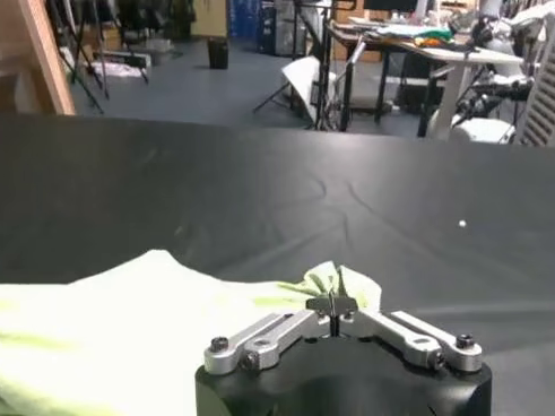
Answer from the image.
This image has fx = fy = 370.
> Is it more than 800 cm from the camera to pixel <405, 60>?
No
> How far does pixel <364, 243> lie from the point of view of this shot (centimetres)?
28.8 cm
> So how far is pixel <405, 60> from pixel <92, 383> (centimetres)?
387.0 cm
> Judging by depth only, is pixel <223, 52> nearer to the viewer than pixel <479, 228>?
No
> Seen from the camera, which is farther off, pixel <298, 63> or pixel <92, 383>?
Pixel <298, 63>
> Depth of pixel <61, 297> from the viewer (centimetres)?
24.2 cm
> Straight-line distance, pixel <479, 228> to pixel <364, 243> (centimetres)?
11.0 cm
